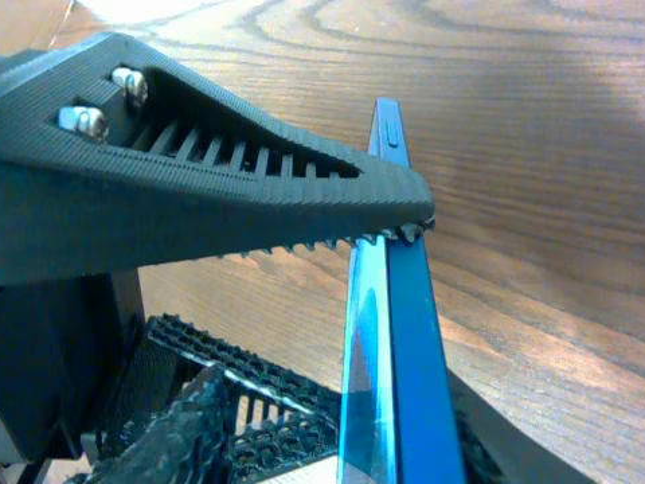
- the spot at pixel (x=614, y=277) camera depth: 224 mm
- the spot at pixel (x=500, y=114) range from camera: 286 mm
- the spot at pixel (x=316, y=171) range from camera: 88 mm
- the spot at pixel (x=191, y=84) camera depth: 88 mm
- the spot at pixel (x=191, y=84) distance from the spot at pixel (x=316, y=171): 31 mm
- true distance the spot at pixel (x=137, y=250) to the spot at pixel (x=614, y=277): 237 mm
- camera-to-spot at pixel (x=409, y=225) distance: 81 mm
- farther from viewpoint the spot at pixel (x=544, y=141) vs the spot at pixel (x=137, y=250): the spot at pixel (x=544, y=141)
